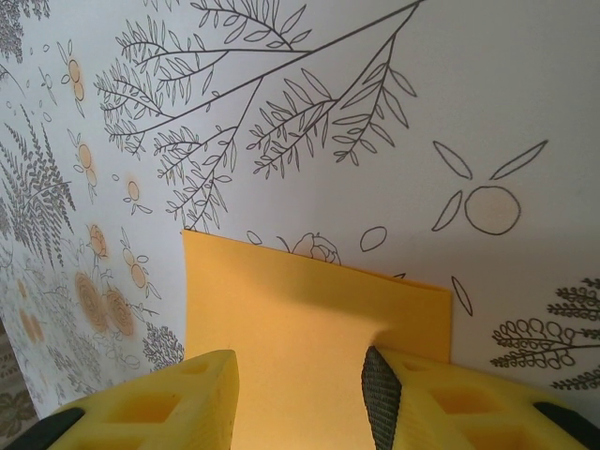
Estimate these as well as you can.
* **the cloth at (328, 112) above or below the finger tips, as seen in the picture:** above
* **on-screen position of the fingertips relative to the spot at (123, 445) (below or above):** above
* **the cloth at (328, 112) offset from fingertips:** right: 0.00 m / up: 0.06 m / forward: 0.01 m
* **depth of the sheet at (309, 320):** 0.10 m
